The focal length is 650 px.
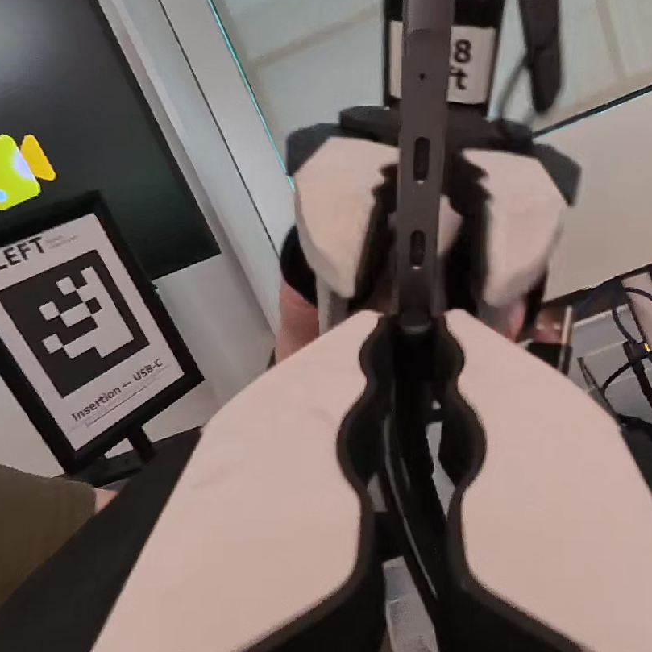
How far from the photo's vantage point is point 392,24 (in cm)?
24.5

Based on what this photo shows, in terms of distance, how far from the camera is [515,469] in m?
0.084

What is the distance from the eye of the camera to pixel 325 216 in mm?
158

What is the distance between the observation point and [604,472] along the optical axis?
81 mm

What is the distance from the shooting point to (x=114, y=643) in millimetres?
69

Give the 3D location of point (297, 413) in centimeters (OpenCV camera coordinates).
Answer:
(-0.3, 1.4, 10.0)

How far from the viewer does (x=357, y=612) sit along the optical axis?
2.76 inches

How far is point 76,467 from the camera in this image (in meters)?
0.883

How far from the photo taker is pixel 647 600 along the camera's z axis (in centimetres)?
6.4

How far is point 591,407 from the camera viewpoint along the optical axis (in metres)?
0.094

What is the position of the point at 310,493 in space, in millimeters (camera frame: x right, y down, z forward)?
(-1, 22, 84)
